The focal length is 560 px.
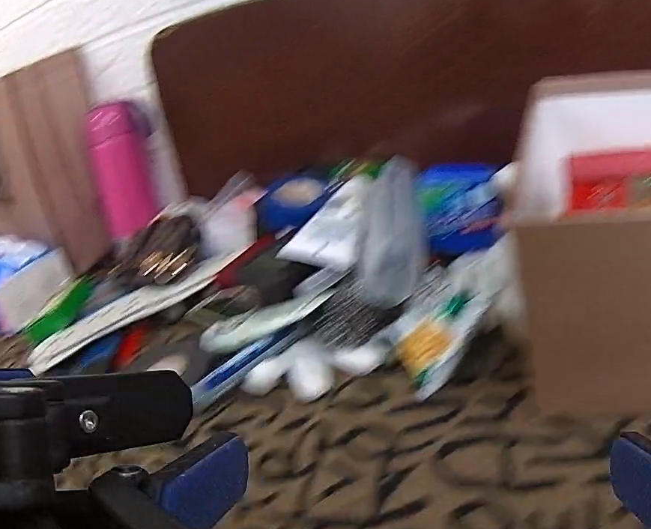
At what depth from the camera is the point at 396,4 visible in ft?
1.476

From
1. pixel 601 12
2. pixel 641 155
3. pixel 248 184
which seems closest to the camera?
pixel 641 155

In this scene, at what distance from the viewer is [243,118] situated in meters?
0.560

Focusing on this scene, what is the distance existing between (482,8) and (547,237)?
294mm

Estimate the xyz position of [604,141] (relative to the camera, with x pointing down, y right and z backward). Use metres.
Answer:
(-0.107, 0.227, -0.417)

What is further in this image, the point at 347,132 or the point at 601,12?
the point at 347,132

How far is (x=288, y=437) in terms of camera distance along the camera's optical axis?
0.305 meters

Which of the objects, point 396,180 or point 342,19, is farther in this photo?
point 342,19

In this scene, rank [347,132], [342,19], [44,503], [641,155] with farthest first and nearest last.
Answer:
[347,132] > [342,19] > [641,155] > [44,503]

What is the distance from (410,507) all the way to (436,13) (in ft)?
1.271

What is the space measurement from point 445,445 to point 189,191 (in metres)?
0.457

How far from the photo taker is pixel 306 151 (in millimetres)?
549

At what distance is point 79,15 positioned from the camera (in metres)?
0.592

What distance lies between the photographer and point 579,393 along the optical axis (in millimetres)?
250

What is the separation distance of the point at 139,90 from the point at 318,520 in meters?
0.529

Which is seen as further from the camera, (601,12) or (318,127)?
(318,127)

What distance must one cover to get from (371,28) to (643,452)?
44.5 cm

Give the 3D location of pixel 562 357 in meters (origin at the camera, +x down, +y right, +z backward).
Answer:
(0.043, 0.110, -0.243)

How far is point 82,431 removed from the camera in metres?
0.122

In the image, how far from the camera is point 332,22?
0.479m

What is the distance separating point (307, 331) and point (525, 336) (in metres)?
0.171

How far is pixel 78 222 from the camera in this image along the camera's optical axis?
2.049 feet

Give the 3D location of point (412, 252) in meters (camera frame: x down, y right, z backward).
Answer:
(-0.007, 0.053, -0.339)
